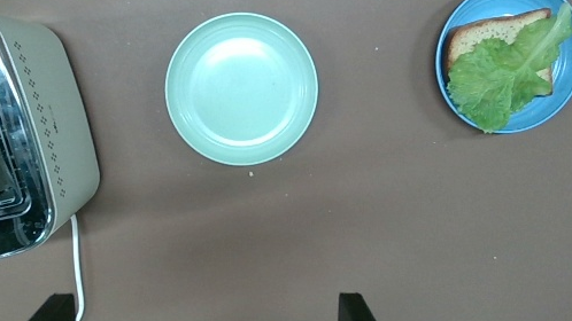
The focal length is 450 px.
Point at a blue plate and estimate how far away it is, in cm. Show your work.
Position in the image: (241, 77)
Edge pixels: (165, 88), (317, 88)
Size in pixels = 317 - 165 = 152 px
Actual size ≈ 19.8 cm
Distance from the camera = focal length * actual size / size in pixels = 450 * 19.8 / 152 = 58.6 cm
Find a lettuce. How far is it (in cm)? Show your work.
Position in the image: (494, 83)
Edge pixels: (501, 39), (539, 95)
Size in pixels = sqrt((539 - 501)^2 + (95 - 39)^2) = 68 px
Actual size ≈ 9.1 cm
Distance from the camera = focal length * actual size / size in pixels = 450 * 9.1 / 68 = 60.2 cm
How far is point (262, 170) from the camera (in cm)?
62.0
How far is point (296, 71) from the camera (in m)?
0.584
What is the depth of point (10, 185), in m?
0.438
